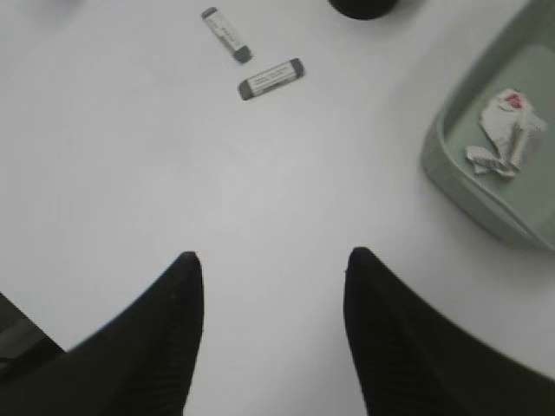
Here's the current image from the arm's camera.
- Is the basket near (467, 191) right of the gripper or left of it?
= right
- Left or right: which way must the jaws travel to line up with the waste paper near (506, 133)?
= right
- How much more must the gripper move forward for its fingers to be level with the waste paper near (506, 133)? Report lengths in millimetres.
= 262
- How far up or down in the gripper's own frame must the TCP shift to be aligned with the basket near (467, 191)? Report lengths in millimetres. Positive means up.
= -56
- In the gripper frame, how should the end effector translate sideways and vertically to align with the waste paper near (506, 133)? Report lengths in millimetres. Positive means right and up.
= (209, -36)
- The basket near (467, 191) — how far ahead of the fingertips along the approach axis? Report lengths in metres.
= 0.182
